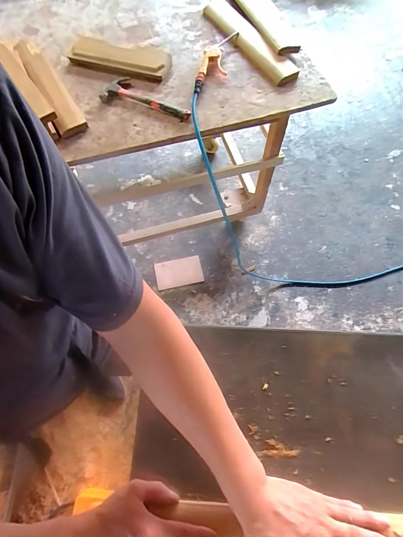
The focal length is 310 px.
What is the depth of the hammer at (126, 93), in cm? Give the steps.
Edges: (101, 93), (191, 114)
Physical span across the view: about 27.7 cm
Span in the image = sqrt((191 - 101)^2 + (114 - 93)^2) = 92 px
Depth = focal length * physical span / span in the image = 310 * 27.7 / 92 = 93.3 cm
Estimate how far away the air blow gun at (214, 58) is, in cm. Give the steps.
Edges: (238, 32), (194, 93)
Physical span across the view: about 23.8 cm
Span in the image = sqrt((238 - 194)^2 + (93 - 32)^2) = 75 px
Depth = focal length * physical span / span in the image = 310 * 23.8 / 75 = 98.4 cm
